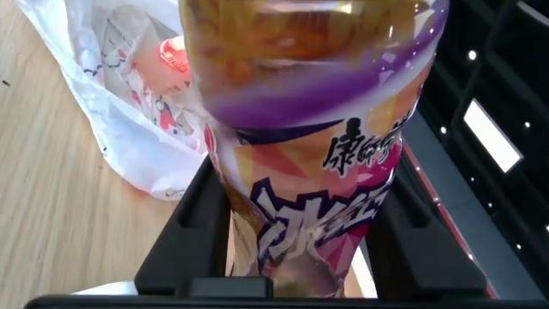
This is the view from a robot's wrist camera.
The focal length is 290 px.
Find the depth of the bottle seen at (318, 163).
7.0 cm

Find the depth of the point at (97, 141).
23.9 cm

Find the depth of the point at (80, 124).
24.6 cm

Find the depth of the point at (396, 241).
7.6 cm

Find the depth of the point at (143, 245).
26.1 cm

